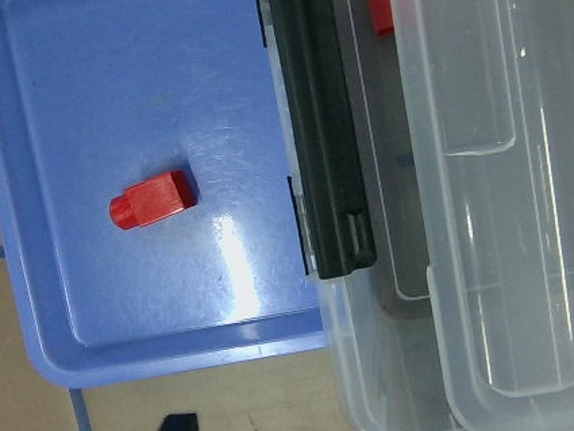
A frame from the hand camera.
| range to the surface at (x=177, y=201) | 0.480 meters. |
| measured depth of the surface at (x=231, y=247) | 0.507 meters. |
| distance from camera to the surface at (x=104, y=270) | 0.520 meters. |
| the surface at (x=118, y=185) camera depth | 0.510 meters. |
